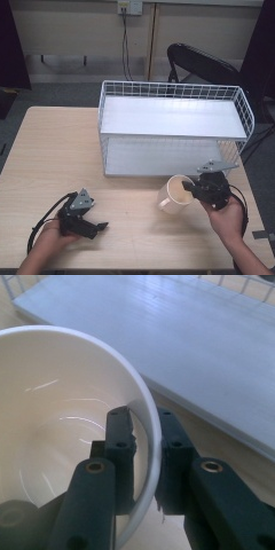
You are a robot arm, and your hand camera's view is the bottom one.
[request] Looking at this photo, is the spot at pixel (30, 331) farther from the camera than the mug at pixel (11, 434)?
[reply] No
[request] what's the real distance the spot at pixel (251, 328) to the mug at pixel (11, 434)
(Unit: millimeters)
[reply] 237
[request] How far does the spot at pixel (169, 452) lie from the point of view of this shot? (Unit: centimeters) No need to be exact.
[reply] 8
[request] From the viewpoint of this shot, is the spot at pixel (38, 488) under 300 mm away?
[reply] Yes
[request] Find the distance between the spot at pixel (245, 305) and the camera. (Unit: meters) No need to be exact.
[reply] 0.27
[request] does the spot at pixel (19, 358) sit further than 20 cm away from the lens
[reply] No
